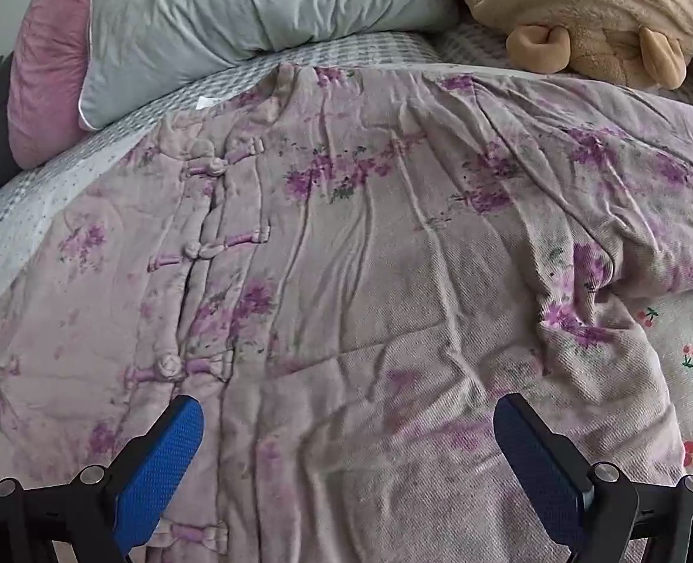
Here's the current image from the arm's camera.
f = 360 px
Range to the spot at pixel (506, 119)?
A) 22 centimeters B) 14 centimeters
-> A
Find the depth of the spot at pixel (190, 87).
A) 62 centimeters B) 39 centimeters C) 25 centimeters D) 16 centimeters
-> A
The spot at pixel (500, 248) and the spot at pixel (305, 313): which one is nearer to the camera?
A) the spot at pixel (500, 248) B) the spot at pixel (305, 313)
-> A
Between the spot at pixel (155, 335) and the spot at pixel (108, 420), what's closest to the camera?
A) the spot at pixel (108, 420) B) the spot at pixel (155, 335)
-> A
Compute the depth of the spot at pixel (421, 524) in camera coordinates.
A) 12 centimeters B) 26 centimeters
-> A
